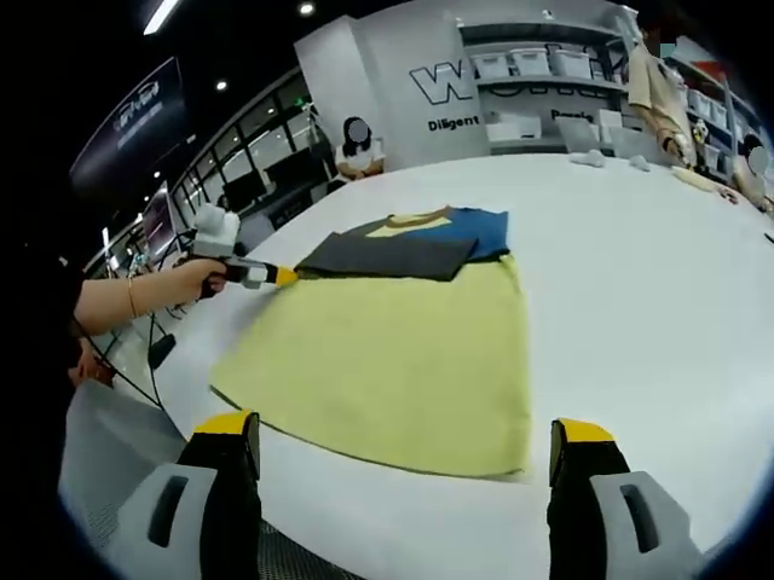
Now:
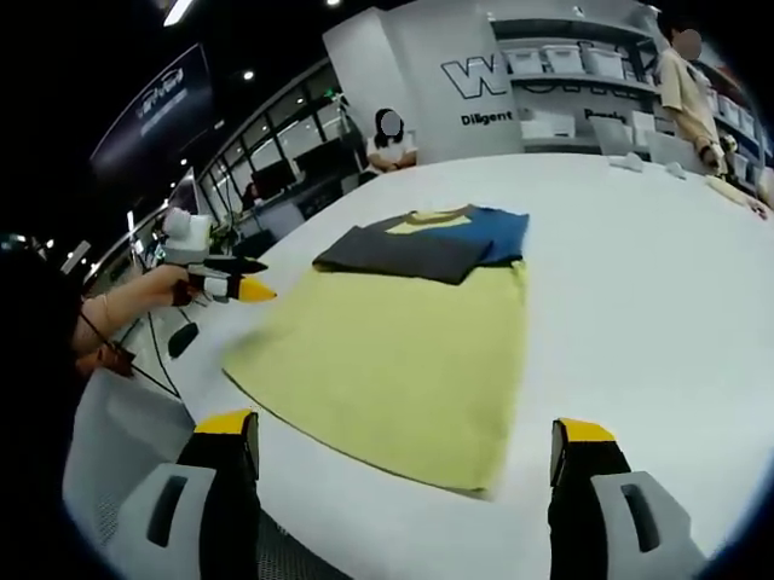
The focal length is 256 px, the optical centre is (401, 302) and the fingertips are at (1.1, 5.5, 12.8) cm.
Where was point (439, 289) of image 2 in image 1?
[431, 287]
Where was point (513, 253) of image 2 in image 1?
[499, 248]
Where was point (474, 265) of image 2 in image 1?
[464, 261]
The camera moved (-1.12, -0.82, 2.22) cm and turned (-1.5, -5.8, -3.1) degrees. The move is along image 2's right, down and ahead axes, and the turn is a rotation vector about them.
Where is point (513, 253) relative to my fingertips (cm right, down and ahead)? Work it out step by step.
In image 1: (499, 248)
Lens distortion: too large to triangulate
Depth by eye ≈ 28.1 cm
Right of the camera ≈ 13.4 cm
Down from the camera ≈ -5.9 cm
Offset = (right, down, depth) - fingertips = (13.4, -5.9, 28.1) - (1.1, 5.5, 12.8) = (12.3, -11.4, 15.3) cm
Between the fingers? no
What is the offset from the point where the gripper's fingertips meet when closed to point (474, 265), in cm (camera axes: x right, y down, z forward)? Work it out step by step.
In image 1: (464, 261)
Lens distortion: too large to triangulate
Depth by eye ≈ 29.4 cm
Right of the camera ≈ 8.8 cm
Down from the camera ≈ -4.5 cm
Offset = (right, down, depth) - fingertips = (8.8, -4.5, 29.4) - (1.1, 5.5, 12.8) = (7.7, -10.0, 16.6) cm
Between the fingers? no
